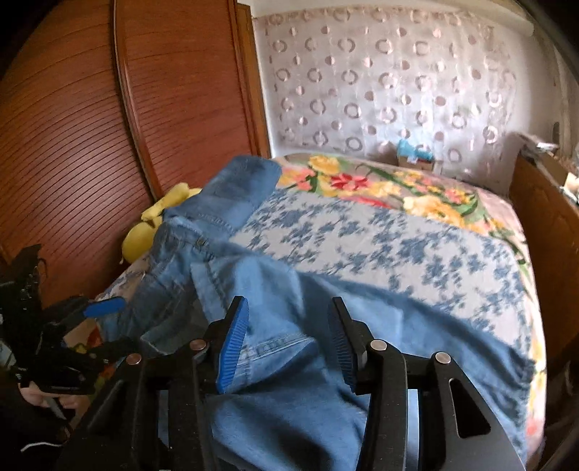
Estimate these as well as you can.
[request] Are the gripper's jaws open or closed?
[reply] Open, with a gap between them
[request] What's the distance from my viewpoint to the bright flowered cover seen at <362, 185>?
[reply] 102.3 cm.
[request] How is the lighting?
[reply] The room is lit well enough to see clearly, with the far wall brighter than the left side.
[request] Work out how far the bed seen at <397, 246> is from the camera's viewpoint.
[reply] 38.5 cm.
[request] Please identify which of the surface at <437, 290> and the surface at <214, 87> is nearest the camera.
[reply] The surface at <437, 290>.
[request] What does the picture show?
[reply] A robot gripper is over a bed with dark grey-blue fabric spread on it, in a room with wooden furniture and a patterned far wall.
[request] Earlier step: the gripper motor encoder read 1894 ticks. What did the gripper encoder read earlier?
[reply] The gripper motor encoder read 1894 ticks.
